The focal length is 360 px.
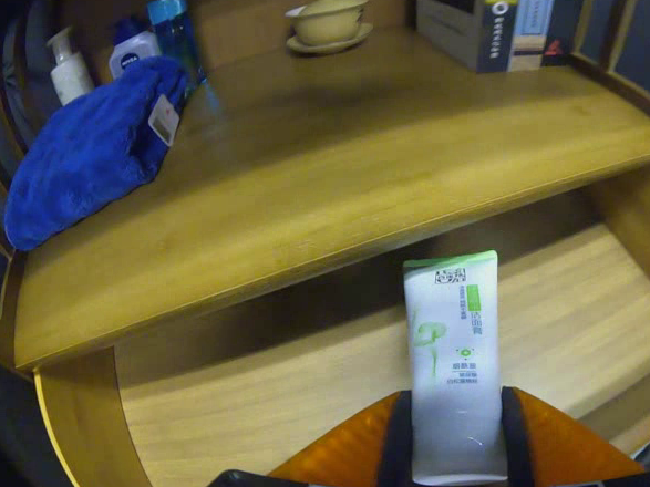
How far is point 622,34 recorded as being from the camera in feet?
0.562

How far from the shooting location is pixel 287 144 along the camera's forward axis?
0.230 m

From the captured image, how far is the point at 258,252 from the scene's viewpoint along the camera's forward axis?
0.175 m

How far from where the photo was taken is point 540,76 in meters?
0.238

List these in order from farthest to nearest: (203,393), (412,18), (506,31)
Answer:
(412,18) → (203,393) → (506,31)

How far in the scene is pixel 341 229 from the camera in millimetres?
172

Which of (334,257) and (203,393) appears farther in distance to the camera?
(203,393)

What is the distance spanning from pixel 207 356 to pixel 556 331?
0.930 feet

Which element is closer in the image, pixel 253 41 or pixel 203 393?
pixel 203 393

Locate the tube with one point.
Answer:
[453, 362]

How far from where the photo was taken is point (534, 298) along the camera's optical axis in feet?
0.793

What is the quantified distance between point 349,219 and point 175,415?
252mm

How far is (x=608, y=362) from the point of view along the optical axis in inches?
7.68

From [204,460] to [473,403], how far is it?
24.7cm

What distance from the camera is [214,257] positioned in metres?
0.181

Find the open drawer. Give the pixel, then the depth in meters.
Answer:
(583, 318), 0.220 meters

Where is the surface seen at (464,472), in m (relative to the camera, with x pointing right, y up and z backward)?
(0.039, -0.090, -0.094)

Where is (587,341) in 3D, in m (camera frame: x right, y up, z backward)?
(0.190, -0.087, -0.209)

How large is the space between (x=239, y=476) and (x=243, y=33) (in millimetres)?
464
